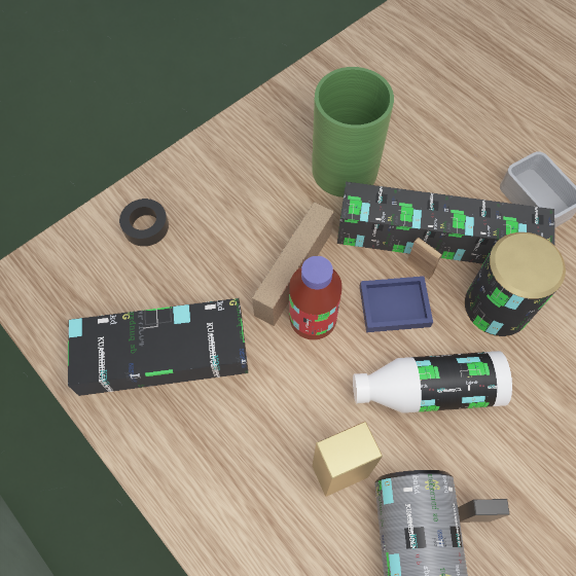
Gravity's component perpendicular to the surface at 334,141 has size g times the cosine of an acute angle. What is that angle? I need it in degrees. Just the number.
90
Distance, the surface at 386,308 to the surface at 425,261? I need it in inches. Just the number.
2.7
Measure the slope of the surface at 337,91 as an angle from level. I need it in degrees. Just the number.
90
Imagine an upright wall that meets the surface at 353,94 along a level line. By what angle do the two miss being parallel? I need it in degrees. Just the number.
0
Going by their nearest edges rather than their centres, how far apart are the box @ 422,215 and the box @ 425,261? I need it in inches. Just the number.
0.3
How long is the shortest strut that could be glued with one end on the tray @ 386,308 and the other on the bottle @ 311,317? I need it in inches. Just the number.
1.2
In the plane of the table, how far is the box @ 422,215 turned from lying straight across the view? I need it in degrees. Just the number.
9
